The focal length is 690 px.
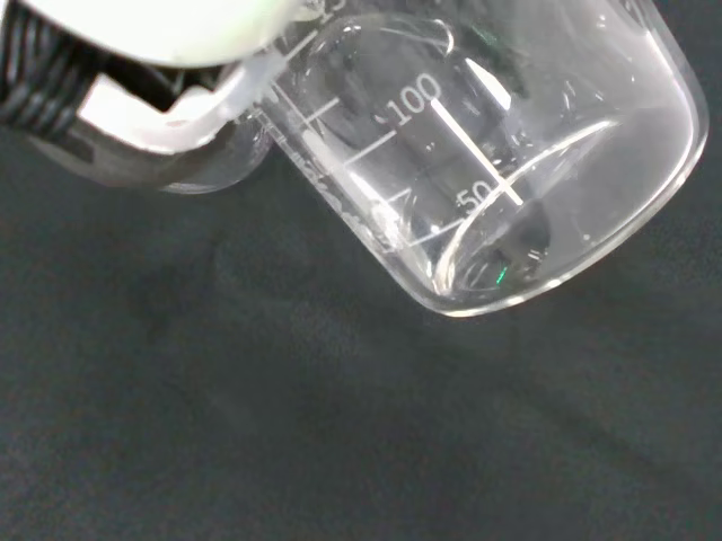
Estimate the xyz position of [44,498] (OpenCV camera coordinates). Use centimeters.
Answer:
(-9.7, 6.9, 21.0)

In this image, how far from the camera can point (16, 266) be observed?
226 millimetres

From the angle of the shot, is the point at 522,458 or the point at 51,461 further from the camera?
the point at 522,458

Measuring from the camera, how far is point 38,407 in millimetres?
217

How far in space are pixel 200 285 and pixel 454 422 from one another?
0.325 feet

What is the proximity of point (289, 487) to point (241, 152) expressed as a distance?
116 millimetres

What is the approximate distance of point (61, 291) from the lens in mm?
226

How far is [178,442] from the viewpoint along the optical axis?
22.1cm

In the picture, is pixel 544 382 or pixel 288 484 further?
pixel 544 382

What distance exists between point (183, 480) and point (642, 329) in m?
0.172

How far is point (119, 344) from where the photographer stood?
22.5cm

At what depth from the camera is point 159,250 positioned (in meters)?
0.235

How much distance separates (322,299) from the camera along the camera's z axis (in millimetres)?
241

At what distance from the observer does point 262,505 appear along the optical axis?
8.70 inches

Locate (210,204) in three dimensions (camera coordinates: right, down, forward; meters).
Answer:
(-0.054, -0.024, 0.242)

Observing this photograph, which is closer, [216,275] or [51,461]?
[51,461]
